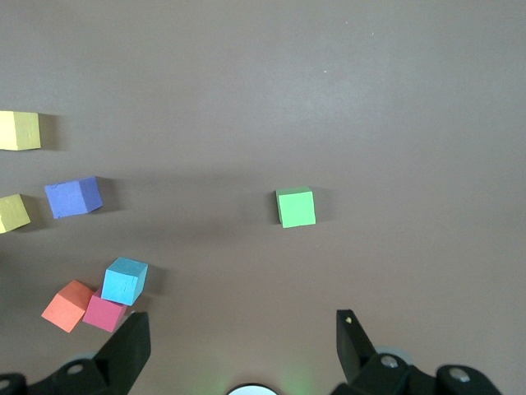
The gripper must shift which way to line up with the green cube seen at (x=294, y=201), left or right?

Right.

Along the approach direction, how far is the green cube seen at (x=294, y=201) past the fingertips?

15.5 in.

